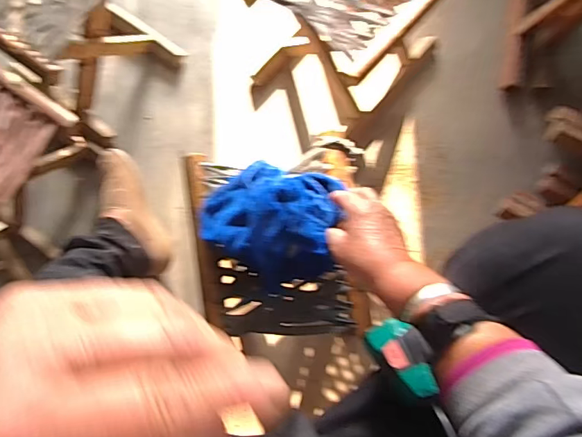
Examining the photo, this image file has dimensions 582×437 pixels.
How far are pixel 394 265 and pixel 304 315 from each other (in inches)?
7.78

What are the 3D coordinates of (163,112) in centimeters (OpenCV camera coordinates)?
(-25.7, -20.7, 93.0)

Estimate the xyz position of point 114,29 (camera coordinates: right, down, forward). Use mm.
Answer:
(-342, -360, 904)

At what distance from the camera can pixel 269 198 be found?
0.571 meters

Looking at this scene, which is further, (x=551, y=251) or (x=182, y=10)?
(x=182, y=10)

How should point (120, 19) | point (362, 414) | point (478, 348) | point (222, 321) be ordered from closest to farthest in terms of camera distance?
point (478, 348) < point (362, 414) < point (222, 321) < point (120, 19)

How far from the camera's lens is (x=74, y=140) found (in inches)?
34.30

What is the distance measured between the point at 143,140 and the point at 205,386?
0.850m

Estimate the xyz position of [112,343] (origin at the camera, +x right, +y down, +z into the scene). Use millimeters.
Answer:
(-52, 36, 128)

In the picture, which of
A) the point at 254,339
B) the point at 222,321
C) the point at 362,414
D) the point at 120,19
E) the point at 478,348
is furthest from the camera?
the point at 120,19

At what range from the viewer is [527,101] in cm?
90.7

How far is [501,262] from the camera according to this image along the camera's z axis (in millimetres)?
450

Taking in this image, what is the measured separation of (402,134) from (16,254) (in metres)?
0.764

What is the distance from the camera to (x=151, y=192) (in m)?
0.871

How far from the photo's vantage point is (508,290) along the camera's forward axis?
1.424 feet

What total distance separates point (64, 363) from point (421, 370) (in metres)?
0.327

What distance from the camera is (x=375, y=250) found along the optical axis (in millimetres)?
454

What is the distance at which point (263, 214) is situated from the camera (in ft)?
1.826

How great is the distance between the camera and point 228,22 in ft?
3.168

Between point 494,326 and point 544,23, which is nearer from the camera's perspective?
point 494,326

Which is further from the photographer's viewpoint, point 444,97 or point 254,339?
point 444,97

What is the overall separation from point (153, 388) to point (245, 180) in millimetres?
521

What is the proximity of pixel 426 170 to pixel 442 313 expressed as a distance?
561 mm
